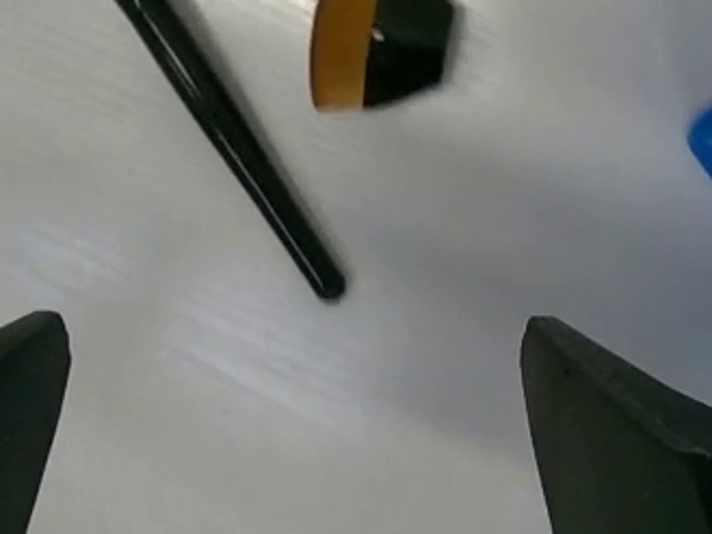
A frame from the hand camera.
<question>From this vantage point, how far off is the spot at (314, 1)? [inches]</question>
<answer>10.0</answer>
<question>Estimate the camera's range to the spot at (42, 452). [inches]</question>
<answer>5.4</answer>
<question>Does the spot at (620, 9) appear deeper in the image than the spot at (161, 152)? True or false?</question>
<answer>false</answer>
<question>What's the range from the camera to the spot at (247, 297)? [inches]</question>
<answer>11.2</answer>
<question>What distance separates the spot at (626, 193) from the camera? [inches]</question>
<answer>9.9</answer>
<question>How far away does the spot at (388, 148) sit from the point where this was shot? [inches]</question>
<answer>10.3</answer>
<question>how far away is the spot at (388, 148) from the spot at (620, 9)
[inches]</question>
<answer>3.1</answer>
